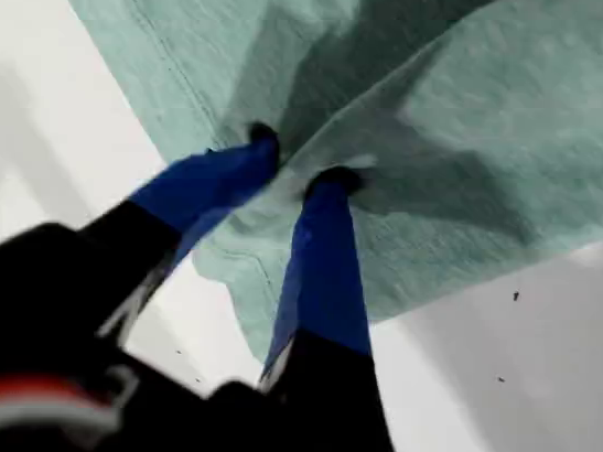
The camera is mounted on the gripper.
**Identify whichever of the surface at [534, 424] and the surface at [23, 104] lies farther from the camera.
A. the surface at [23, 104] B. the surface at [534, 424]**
A

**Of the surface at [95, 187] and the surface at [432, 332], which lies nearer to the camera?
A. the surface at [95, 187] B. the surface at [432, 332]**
B

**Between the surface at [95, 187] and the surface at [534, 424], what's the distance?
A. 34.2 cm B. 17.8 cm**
B

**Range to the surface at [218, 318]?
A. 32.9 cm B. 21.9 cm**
B

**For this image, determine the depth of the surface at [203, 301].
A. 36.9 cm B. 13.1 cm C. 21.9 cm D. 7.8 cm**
C

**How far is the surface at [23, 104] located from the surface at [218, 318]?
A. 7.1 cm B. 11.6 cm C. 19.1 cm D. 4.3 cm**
B

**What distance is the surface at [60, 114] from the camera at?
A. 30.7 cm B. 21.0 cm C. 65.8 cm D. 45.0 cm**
B

